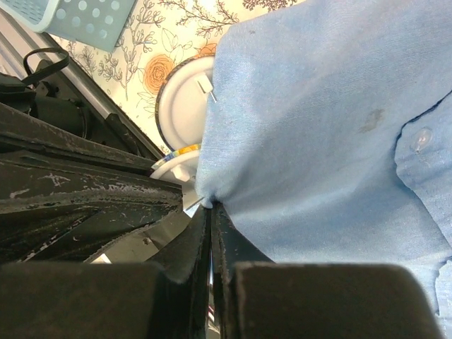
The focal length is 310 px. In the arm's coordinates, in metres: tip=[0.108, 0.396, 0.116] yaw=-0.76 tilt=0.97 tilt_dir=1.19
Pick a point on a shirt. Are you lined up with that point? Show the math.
Shirt: at (354, 165)
Going straight down, the gripper lands at: (211, 210)
Offset right in the image ~ 0.061 m
Offset up in the image ~ 0.021 m
Image right, in the arm's axes = (cos(yaw), sin(yaw)) = (cos(-0.76), sin(-0.76)) = (0.725, -0.689)
Image up, in the arm's axes = (-sin(yaw), cos(yaw)) = (0.689, 0.725)
Move = offset right * image right + offset up * image up = 0.061 * (0.725, -0.689) + 0.021 * (0.689, 0.725) = (0.059, -0.027) m
Goal = tip + move = (0.108, 0.396) + (0.059, -0.027) = (0.167, 0.369) m
Distance to move = sqrt(0.059**2 + (-0.027)**2) = 0.065 m
Lined up (within 0.02 m)? 0.065 >= 0.02, so no
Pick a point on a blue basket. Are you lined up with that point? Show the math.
Blue basket: at (86, 21)
Going straight down, the gripper lands at: (211, 210)
Offset right in the image ~ -0.161 m
Offset up in the image ~ 0.158 m
Image right, in the arm's axes = (cos(yaw), sin(yaw)) = (cos(-0.76), sin(-0.76)) = (0.725, -0.689)
Image up, in the arm's axes = (-sin(yaw), cos(yaw)) = (0.689, 0.725)
Move = offset right * image right + offset up * image up = -0.161 * (0.725, -0.689) + 0.158 * (0.689, 0.725) = (-0.008, 0.225) m
Goal = tip + move = (0.108, 0.396) + (-0.008, 0.225) = (0.100, 0.621) m
Distance to move = sqrt((-0.008)**2 + 0.225**2) = 0.225 m
Lined up (within 0.02 m)? 0.225 >= 0.02, so no
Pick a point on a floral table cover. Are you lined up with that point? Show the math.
Floral table cover: at (174, 30)
Going straight down, the gripper lands at: (211, 210)
Offset right in the image ~ -0.097 m
Offset up in the image ~ 0.155 m
Image right, in the arm's axes = (cos(yaw), sin(yaw)) = (cos(-0.76), sin(-0.76)) = (0.725, -0.689)
Image up, in the arm's axes = (-sin(yaw), cos(yaw)) = (0.689, 0.725)
Move = offset right * image right + offset up * image up = -0.097 * (0.725, -0.689) + 0.155 * (0.689, 0.725) = (0.036, 0.179) m
Goal = tip + move = (0.108, 0.396) + (0.036, 0.179) = (0.144, 0.575) m
Distance to move = sqrt(0.036**2 + 0.179**2) = 0.183 m
Lined up (within 0.02 m)? 0.183 >= 0.02, so no
